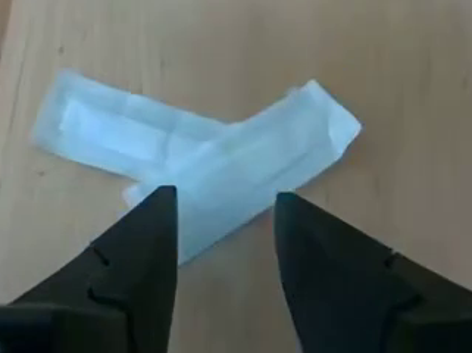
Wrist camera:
### Along the gripper's pointing direction, would the thin white packet near [268, 155] lie beyond a 4 centimeters advance?
No

